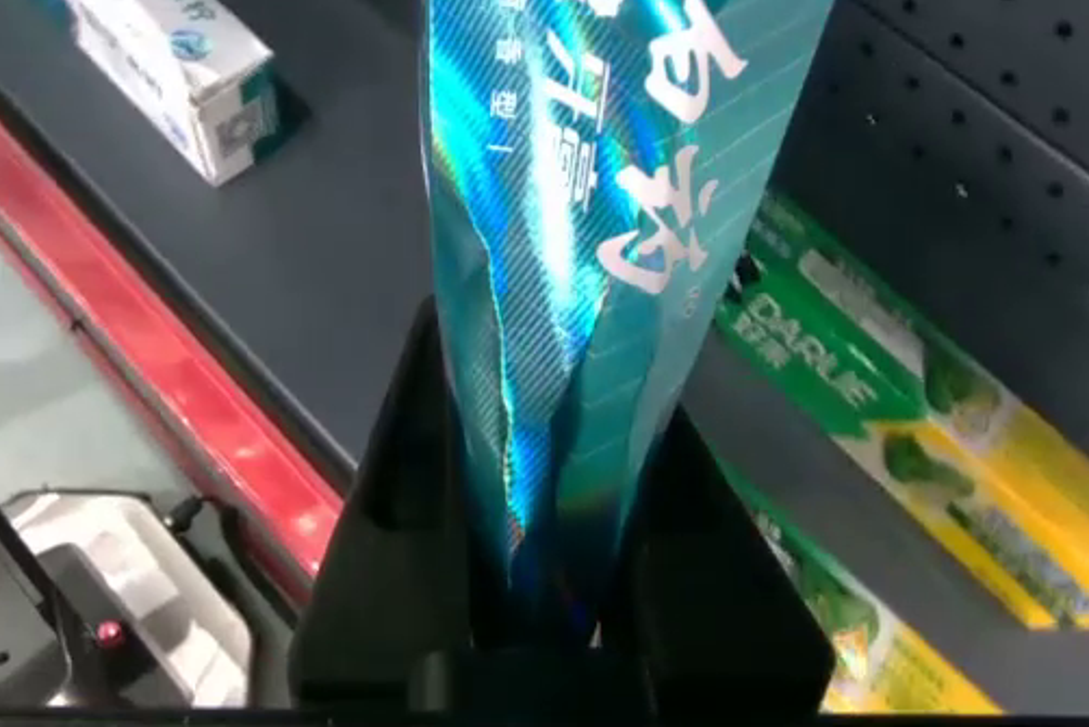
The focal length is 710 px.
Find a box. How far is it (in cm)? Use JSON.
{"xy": [1025, 511], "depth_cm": 23.2}
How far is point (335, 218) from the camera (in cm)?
29.1
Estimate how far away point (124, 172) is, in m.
0.284
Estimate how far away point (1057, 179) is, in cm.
29.6
